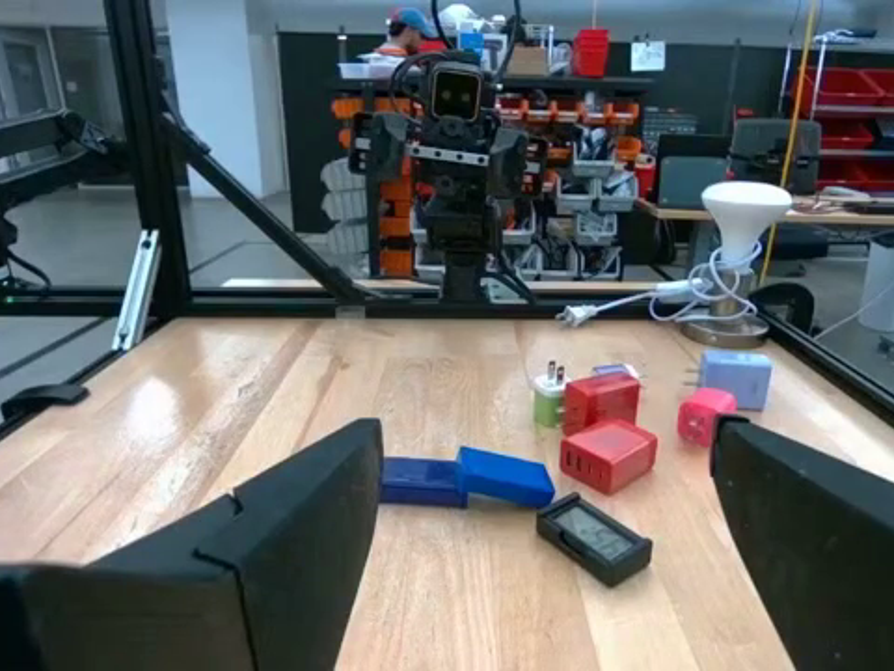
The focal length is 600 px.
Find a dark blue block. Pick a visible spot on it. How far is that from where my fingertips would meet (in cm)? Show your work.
Where the fingertips would meet: at (544, 443), depth ~ 10.9 cm
Dark blue block: at (511, 478), depth ~ 38.4 cm
Forward = object depth - fingertip depth = 38.4 - 10.9 = 27.5 cm
Right of the fingertips ~ 0.5 cm
Down from the fingertips ~ 6.9 cm
Straight-line distance = sqrt(forward**2 + right**2 + down**2) = sqrt(27.5**2 + 0.5**2 + 6.9**2) = 28.4 cm
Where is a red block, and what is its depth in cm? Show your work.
Pixel: (606, 455)
Edge pixels: (574, 436), (644, 471)
Span in pixels = sqrt((644 - 574)**2 + (471 - 436)**2) = 78 px
True span ~ 5.6 cm
Distance from the camera = focal length * true span / span in pixels = 600 * 5.6 / 78 = 43.1 cm
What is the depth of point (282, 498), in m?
0.072
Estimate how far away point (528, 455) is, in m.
0.457
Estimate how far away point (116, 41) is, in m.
0.631
